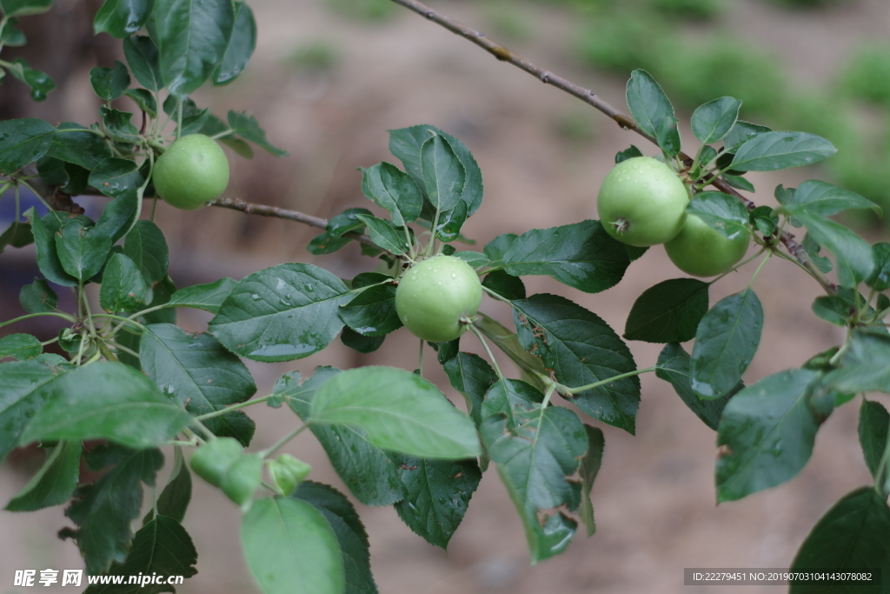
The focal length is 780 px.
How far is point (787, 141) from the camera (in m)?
0.40
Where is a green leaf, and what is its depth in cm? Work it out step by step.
Location: (105, 408)
Opposite edges: (39, 410), (190, 417)
Apparent size = √((190 − 39)² + (417 − 410)²) = 151 px
Physical size ≈ 6.0 cm
Distance from the camera = focal length × physical size / apparent size = 780 × 6.0 / 151 = 31.0 cm
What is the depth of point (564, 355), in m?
0.40
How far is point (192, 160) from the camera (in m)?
0.44
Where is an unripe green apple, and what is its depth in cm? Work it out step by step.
Location: (641, 202)
Opposite edges: (600, 190), (685, 215)
Apparent size = √((685 − 600)² + (215 − 190)²) = 89 px
Physical size ≈ 4.3 cm
Distance from the camera = focal length × physical size / apparent size = 780 × 4.3 / 89 = 37.7 cm
